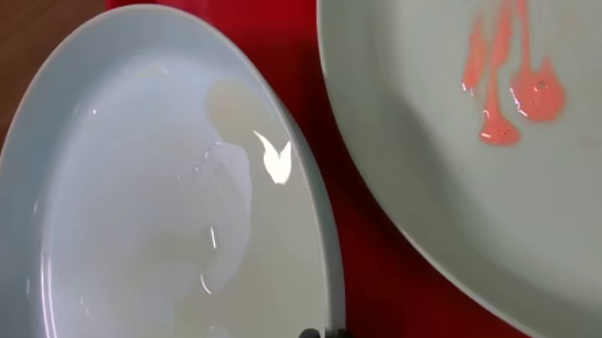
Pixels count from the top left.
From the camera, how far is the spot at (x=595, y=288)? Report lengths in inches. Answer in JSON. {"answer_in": 4}
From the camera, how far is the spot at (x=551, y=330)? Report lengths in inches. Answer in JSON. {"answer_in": 4}
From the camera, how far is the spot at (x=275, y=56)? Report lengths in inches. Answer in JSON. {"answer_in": 6}
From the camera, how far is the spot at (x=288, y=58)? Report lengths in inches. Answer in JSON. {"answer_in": 6}
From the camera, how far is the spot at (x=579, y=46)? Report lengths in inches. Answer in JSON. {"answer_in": 4}
